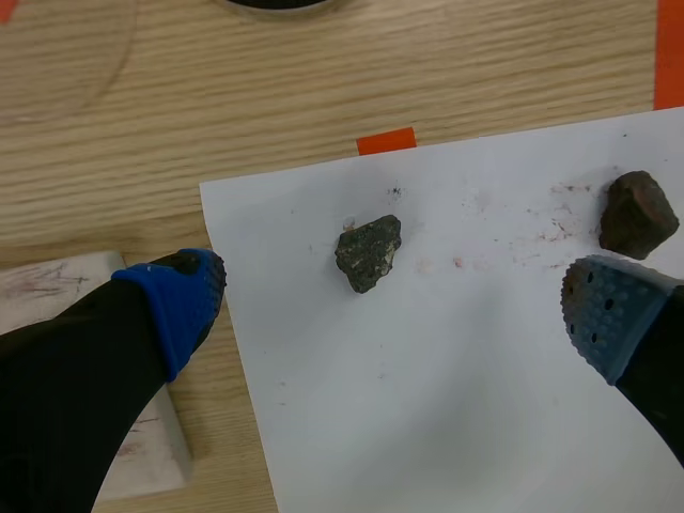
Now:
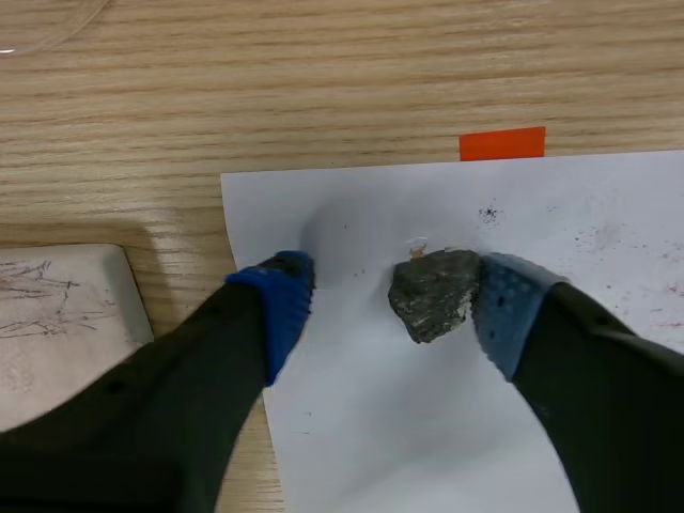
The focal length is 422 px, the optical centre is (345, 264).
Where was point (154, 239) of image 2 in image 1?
[146, 244]
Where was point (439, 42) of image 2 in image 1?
[330, 80]
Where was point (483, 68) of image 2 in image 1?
[362, 93]
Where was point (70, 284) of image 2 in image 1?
[81, 280]
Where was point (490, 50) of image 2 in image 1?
[364, 82]
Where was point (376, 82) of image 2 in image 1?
[293, 110]
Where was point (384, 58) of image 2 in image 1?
[296, 94]
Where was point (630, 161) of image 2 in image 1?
[476, 144]
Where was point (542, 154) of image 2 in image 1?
[415, 145]
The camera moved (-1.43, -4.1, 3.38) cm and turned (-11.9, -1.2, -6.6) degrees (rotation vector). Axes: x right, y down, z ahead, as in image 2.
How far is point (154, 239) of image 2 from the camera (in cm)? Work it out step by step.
In image 1: (146, 244)
Lens distortion: small
Without the rotation = (146, 244) rotated by (11.9, 1.2, 6.6) degrees = (158, 131)
Parallax in y = 131 - 239 = -108 px
Pixels from centre = 131 - 264 = -133 px
Depth = (focal length × move down - pixels from centre × move ahead) / parallax = (422 × (-4.1) - (-133) × 3.38) / (-108) = (-1730.2 - (-449.54)) / (-108) = -1280.66 / (-108) = 11.9 cm
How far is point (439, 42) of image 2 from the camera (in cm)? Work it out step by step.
In image 1: (330, 80)
Lens distortion: small
Without the rotation = (330, 80) rotated by (11.9, 1.2, 6.6) degrees = (367, -36)
Parallax in y = -36 - 42 = -78 px
Pixels from centre = -36 - 264 = -300 px
Depth = (focal length × move down - pixels from centre × move ahead) / parallax = (422 × (-4.1) - (-300) × 3.38) / (-78) = (-1730.2 - (-1014)) / (-78) = -716.2 / (-78) = 9.2 cm
